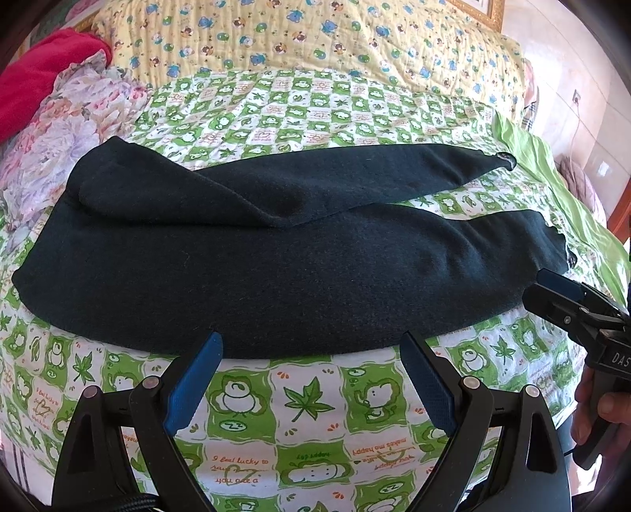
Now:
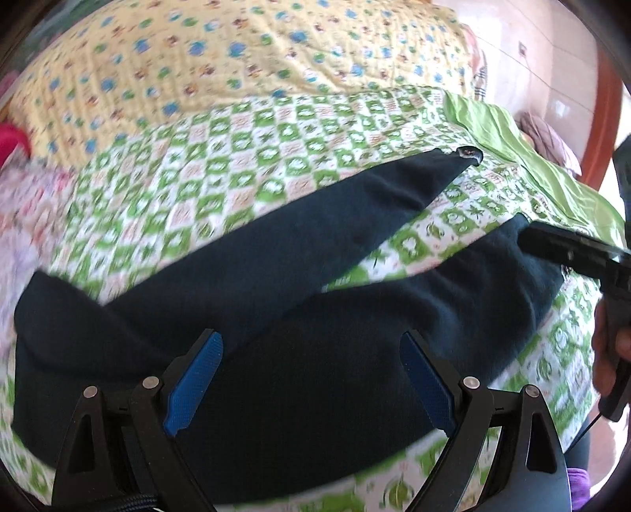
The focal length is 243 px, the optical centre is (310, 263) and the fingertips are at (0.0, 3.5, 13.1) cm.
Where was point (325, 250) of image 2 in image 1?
[386, 183]
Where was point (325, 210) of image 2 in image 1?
[389, 157]
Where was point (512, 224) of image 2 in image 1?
[531, 213]
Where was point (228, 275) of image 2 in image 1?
[310, 173]
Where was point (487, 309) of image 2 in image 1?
[505, 258]
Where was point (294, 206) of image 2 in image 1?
[365, 149]
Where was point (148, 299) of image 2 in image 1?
[235, 173]
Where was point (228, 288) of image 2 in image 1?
[309, 180]
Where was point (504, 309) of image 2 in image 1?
[519, 263]
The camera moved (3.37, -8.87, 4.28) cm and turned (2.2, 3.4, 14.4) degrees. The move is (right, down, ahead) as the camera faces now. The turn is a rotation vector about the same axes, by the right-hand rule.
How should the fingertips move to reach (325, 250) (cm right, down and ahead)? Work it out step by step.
Match in image 1: (386, 183)
Lens distortion: too large to triangulate
Estimated depth ≈ 22.3 cm
Right of the camera = (x − centre x) × depth / focal length = (325 − 310) × 22.3 / 243 = 1.4 cm
Down from the camera = (y − centre y) × depth / focal length = (250 − 263) × 22.3 / 243 = -1.2 cm
From the fingertips = (right, down, depth) − fingertips = (1.4, -1.2, 22.3) − (0.0, 3.5, 13.1) = (1.4, -4.7, 9.2) cm
Between the fingers? no
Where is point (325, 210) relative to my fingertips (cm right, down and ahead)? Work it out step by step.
Match in image 1: (389, 157)
Lens distortion: too large to triangulate
Estimated depth ≈ 25.0 cm
Right of the camera ≈ 1.6 cm
Down from the camera ≈ -5.6 cm
From the fingertips = (right, down, depth) − fingertips = (1.6, -5.6, 25.0) − (0.0, 3.5, 13.1) = (1.6, -9.1, 11.9) cm
Between the fingers? no
